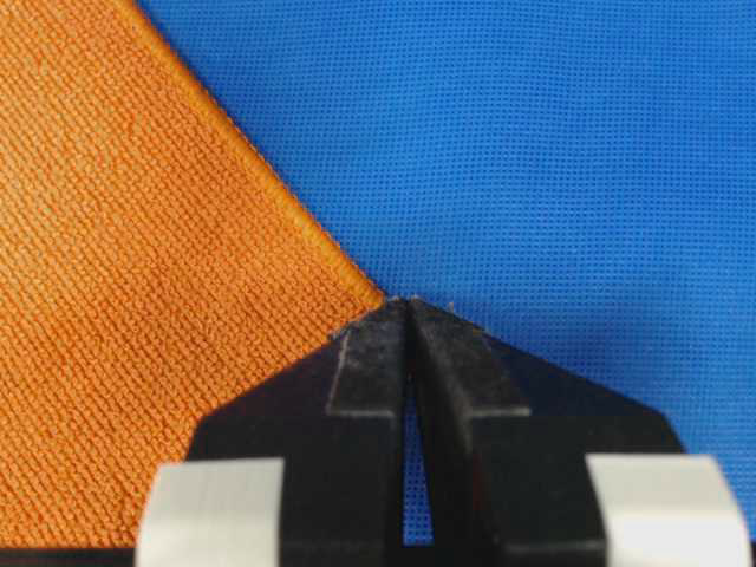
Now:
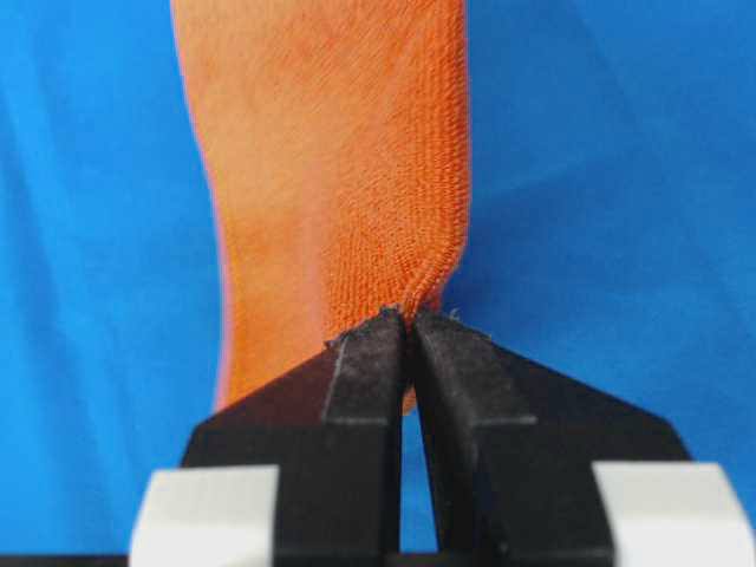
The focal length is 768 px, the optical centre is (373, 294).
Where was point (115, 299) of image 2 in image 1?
out of view
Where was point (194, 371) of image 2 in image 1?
out of view
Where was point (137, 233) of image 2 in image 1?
out of view
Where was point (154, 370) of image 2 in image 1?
out of view
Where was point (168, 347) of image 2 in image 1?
out of view
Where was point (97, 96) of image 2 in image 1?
out of view
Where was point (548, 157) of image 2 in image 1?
out of view
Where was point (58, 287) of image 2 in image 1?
out of view
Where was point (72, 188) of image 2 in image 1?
out of view
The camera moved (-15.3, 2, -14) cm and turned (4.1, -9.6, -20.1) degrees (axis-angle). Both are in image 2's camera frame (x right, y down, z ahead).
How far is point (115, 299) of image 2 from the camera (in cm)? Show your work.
Match in image 1: out of view, so can't triangulate
Depth by eye ≈ 33.4 cm
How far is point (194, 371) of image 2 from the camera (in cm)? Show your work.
Match in image 1: out of view, so can't triangulate
Depth by eye ≈ 32.1 cm
